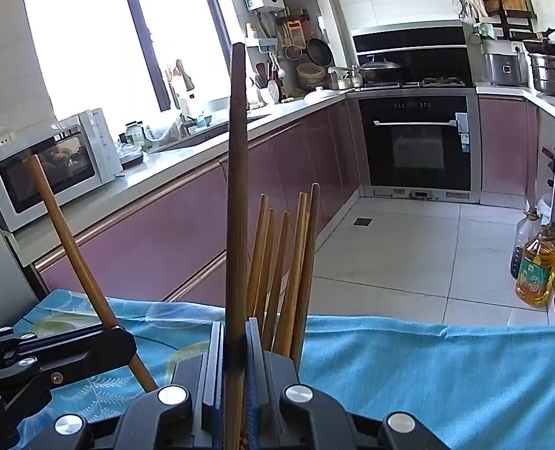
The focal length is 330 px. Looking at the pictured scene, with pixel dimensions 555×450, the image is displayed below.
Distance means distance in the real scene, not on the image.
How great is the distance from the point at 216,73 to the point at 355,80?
1060 millimetres

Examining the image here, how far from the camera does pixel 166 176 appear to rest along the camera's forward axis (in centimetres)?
96.7

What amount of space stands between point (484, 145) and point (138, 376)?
229.0cm

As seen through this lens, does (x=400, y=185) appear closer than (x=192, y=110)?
No

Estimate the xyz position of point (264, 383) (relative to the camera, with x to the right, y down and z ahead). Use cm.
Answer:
(-0.3, 4.3, 8.4)

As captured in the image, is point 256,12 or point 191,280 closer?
point 191,280

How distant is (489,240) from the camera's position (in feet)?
5.44

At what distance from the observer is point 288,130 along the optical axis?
1.57 m

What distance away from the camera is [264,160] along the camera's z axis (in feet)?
4.60

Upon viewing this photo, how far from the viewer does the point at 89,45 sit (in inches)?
50.84

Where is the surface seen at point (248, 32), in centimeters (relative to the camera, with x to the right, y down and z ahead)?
(-16.5, -139.6, 210.2)

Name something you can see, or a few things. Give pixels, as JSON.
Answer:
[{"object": "dark chopstick", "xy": [237, 200]}]

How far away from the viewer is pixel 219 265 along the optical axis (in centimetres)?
116.8

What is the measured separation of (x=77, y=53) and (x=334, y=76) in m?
1.91

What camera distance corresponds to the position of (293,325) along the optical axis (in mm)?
181

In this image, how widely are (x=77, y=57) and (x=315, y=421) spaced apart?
1.74m

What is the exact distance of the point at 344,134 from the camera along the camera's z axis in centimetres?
219.4

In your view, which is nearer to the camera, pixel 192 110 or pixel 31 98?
pixel 31 98
